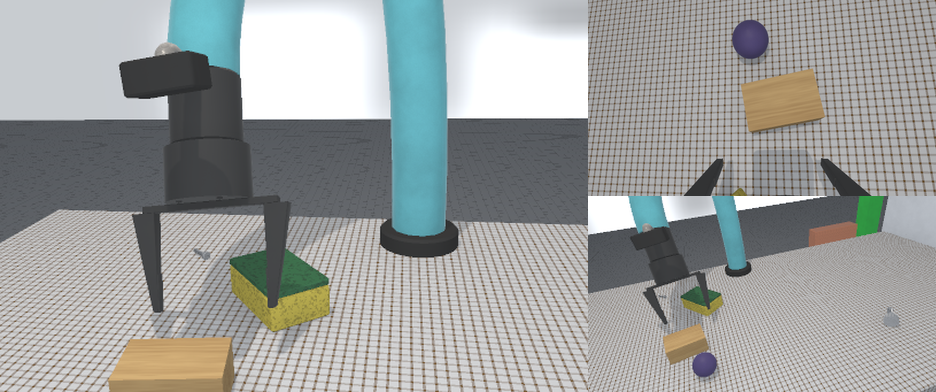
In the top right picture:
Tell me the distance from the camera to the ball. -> Approximately 187 mm.
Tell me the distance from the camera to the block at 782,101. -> Approximately 179 mm.
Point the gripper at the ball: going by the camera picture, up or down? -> Up.
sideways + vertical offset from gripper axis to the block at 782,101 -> Right by 12 mm / up by 52 mm.
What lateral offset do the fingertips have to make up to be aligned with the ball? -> Left by 21 mm.
